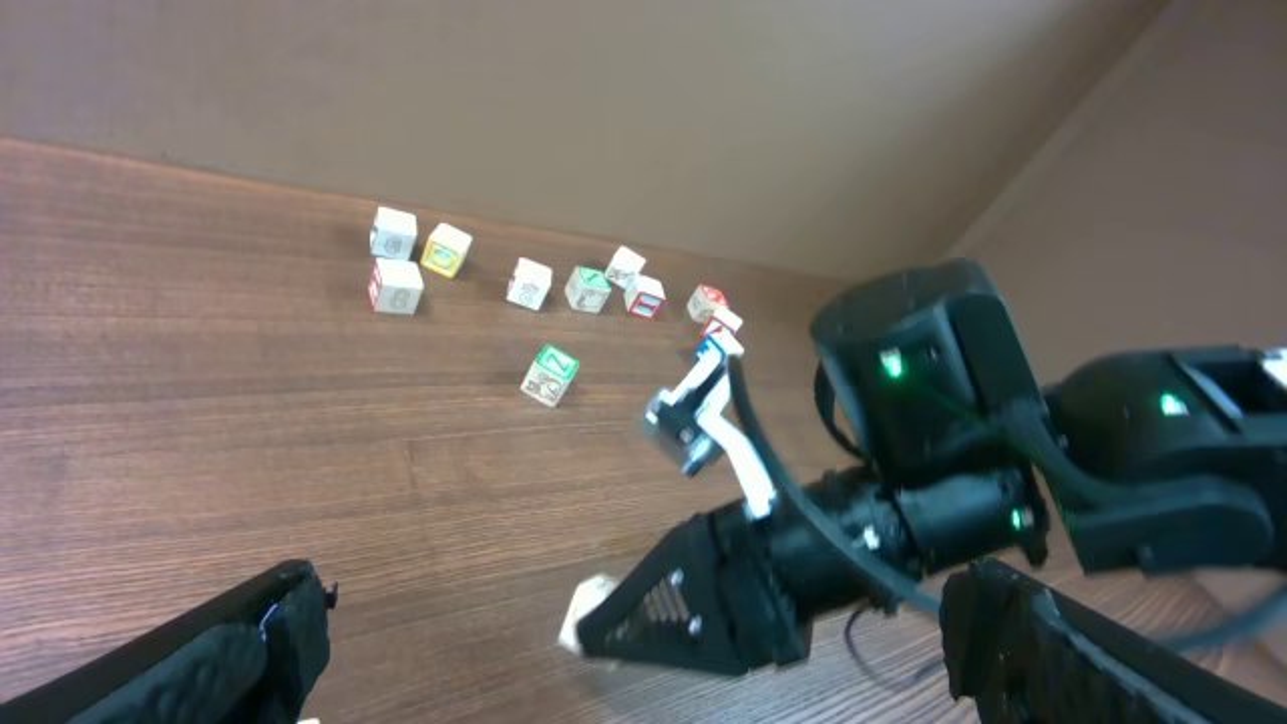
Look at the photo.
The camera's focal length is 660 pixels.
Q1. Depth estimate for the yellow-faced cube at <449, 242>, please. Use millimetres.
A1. Roughly 543 mm.

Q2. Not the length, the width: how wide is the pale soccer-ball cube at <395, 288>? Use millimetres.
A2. roughly 37 mm

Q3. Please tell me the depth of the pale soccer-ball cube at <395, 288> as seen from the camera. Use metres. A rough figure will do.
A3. That's 0.48 m.

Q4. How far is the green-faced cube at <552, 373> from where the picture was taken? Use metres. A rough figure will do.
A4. Looks like 0.48 m.

